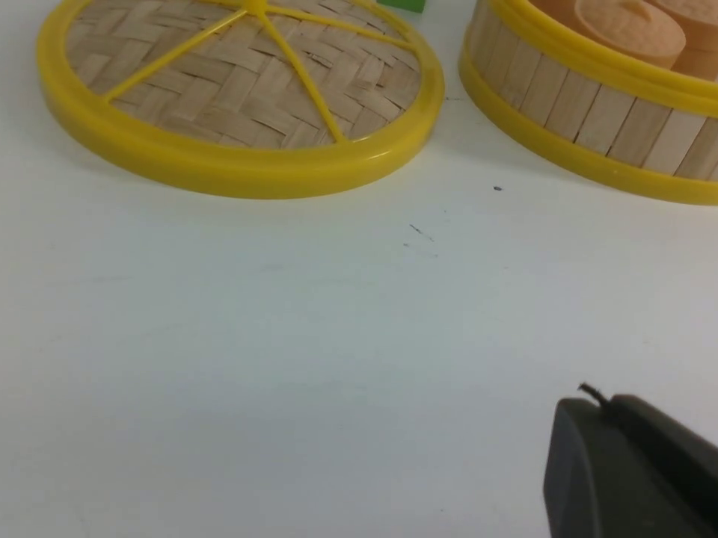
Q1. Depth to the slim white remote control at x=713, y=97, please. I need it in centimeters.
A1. There isn't a slim white remote control in this view.

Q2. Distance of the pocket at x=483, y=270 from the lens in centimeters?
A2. I can't tell, because I don't see any pocket.

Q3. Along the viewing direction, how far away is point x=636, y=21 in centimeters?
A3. 35.7 cm

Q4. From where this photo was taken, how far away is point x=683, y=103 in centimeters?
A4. 33.5 cm

